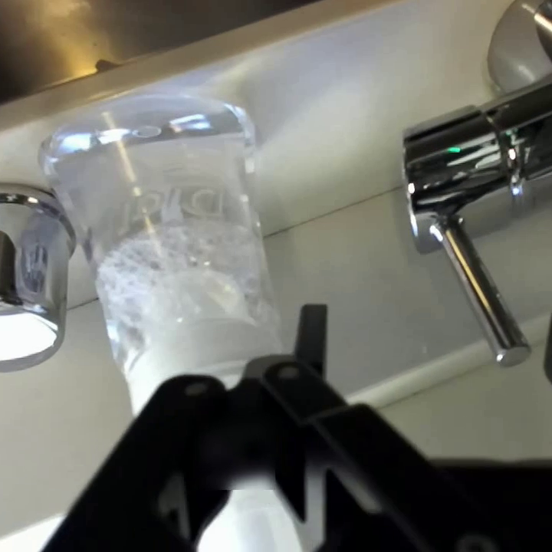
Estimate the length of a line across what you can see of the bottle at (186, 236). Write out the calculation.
Physical span ≈ 5.6 cm
Opposite edges: (90, 267), (256, 215)
Apparent span = sqrt((256 - 90)^2 + (267 - 215)^2) = 174 px
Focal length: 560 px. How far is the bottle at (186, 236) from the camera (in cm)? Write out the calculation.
Distance from the camera = focal length * physical span / apparent span = 560 * 5.6 / 174 = 18.0 cm
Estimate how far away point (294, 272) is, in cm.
27.4
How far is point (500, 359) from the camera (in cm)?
17.3
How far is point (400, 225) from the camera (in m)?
0.282
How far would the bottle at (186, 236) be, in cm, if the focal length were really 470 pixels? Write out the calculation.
Distance from the camera = focal length * physical span / apparent span = 470 * 5.6 / 174 = 15.1 cm
